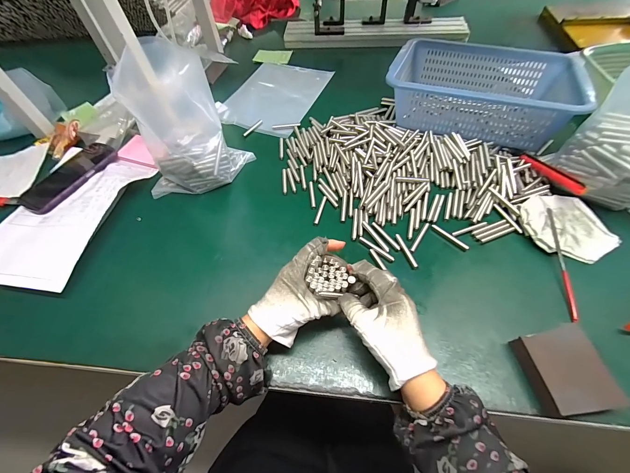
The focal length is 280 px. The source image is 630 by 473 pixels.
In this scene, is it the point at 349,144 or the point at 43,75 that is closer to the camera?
the point at 349,144

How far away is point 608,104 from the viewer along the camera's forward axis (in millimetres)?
406

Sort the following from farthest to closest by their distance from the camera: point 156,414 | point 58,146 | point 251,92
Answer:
point 251,92 → point 58,146 → point 156,414

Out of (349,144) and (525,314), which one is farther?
(349,144)

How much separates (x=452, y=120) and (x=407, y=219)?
0.275 metres

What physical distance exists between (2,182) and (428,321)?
826 mm

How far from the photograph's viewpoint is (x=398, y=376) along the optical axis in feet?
0.865

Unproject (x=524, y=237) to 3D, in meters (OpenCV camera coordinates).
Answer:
(0.305, 0.001, 0.414)

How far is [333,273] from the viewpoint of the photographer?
1.093 feet

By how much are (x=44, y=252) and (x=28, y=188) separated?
162 mm

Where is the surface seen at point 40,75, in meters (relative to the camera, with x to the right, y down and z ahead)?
(-0.793, -0.467, 0.822)

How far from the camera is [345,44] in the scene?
78.5 centimetres

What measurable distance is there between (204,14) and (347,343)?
833mm

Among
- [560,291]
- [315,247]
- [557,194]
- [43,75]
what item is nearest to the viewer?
[315,247]

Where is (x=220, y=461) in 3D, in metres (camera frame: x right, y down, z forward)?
(-0.156, 0.371, 0.470)

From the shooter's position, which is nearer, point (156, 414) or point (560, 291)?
point (156, 414)

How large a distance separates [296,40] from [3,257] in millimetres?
813

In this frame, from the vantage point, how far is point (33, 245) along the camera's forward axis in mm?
466

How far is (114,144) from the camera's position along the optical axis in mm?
594

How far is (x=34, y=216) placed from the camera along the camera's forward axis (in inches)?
19.63

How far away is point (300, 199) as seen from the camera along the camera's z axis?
481mm

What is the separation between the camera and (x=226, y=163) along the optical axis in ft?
1.615

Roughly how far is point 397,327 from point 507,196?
0.323 m
